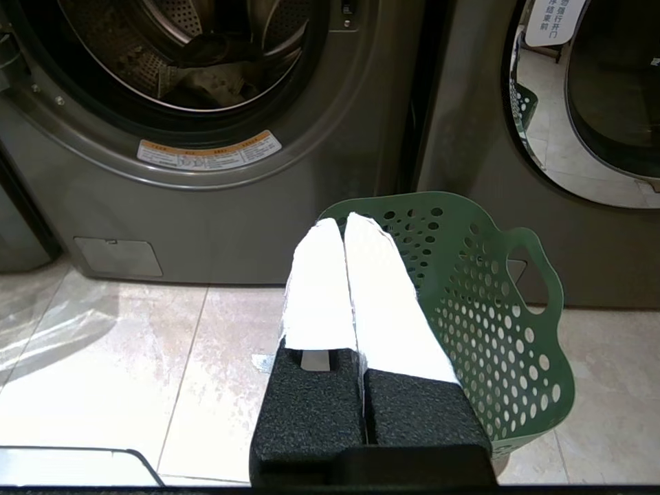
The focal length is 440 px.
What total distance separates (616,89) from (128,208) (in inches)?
30.99

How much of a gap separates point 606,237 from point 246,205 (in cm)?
64.4

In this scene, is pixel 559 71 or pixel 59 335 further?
pixel 59 335

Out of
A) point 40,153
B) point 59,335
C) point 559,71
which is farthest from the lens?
point 59,335

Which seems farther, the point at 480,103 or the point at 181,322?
the point at 181,322

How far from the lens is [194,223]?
2.710 ft

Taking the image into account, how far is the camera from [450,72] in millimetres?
616

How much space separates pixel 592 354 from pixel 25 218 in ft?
3.90

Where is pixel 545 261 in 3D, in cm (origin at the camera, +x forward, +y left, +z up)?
(56.3, -26.7, -1.7)

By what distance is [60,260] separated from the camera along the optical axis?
40.02 inches

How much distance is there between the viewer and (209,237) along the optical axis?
85.5 centimetres

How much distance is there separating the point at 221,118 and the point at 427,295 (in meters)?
0.51

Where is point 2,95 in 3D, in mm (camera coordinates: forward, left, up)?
(638, 496, 230)

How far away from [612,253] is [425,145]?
1.383 feet

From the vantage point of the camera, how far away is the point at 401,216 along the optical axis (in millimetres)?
754

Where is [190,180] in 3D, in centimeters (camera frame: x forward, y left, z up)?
(75.7, 24.2, 11.6)

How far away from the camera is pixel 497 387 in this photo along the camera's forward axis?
691mm

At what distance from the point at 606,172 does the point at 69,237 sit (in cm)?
96.7

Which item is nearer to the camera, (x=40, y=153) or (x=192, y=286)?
(x=40, y=153)

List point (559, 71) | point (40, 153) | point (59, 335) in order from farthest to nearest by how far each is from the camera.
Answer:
point (59, 335)
point (40, 153)
point (559, 71)

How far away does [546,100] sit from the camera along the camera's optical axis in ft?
1.98

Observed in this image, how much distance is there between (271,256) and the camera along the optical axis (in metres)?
0.90

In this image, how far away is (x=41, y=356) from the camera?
2.786ft
